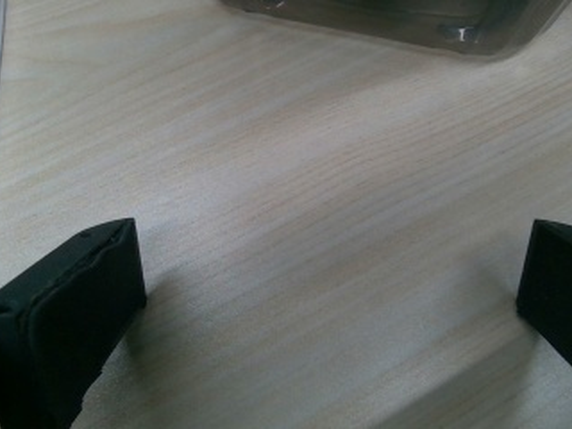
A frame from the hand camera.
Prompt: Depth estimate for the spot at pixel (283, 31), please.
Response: roughly 5.6 inches

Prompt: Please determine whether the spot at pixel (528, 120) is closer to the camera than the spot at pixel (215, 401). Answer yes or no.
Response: no

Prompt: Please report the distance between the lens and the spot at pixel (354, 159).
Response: roughly 4.7 inches

